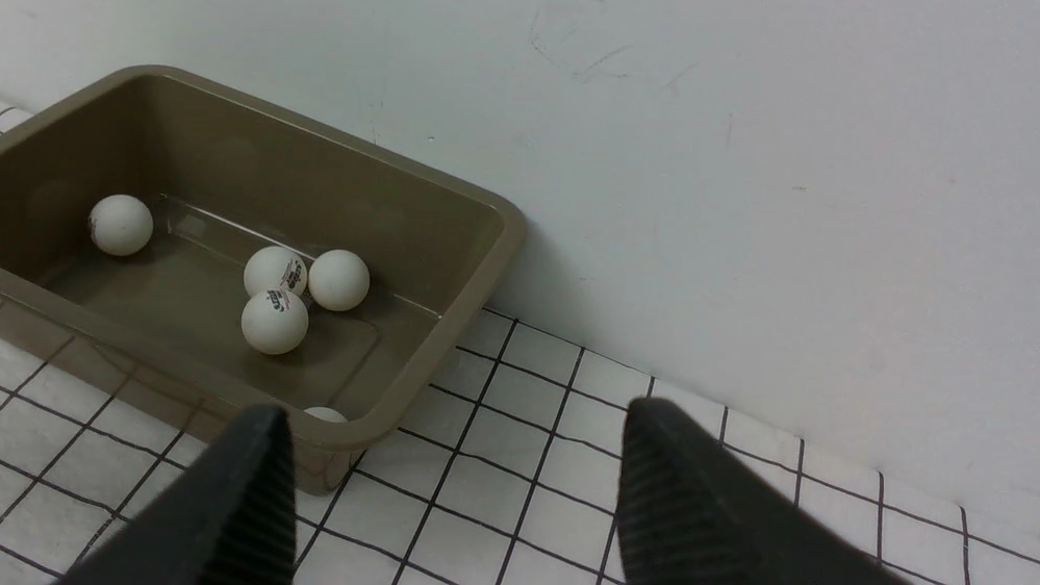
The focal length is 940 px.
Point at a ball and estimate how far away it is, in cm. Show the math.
Position in the image: (120, 217)
Edge pixels: (89, 225), (153, 225)
Size in pixels = 153 - 89 = 64 px
Real size ≈ 4.0 cm
Distance from the camera = focal length × real size / size in pixels = 940 × 4.0 / 64 = 58.8 cm
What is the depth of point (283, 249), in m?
0.60
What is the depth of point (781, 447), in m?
0.58
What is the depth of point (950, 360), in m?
0.52
